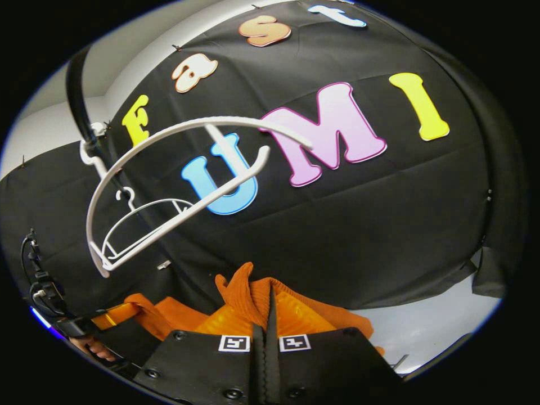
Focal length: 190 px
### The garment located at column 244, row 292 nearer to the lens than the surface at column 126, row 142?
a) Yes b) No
a

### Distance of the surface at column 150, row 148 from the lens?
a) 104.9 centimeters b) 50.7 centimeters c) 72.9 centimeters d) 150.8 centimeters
c

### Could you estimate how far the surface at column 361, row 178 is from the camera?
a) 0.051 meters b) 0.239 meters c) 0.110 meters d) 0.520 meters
d

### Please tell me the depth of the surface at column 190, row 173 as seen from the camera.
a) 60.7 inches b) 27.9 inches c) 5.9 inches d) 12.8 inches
b

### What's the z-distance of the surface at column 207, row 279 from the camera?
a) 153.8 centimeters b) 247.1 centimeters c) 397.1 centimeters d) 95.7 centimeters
d

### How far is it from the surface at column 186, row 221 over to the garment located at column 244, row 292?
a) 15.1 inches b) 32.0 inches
b

